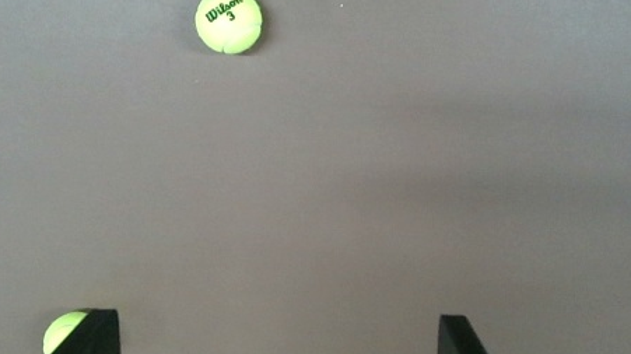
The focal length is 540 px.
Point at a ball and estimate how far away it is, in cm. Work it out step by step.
Pixel: (230, 16)
Edge pixels: (195, 20), (260, 20)
Span in pixels = 260 - 195 = 65 px
Physical span ≈ 6.7 cm
Distance = focal length * physical span / span in pixels = 540 * 6.7 / 65 = 55.7 cm
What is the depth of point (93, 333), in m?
0.146
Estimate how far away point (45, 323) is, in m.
0.670
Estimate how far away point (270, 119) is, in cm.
62.6
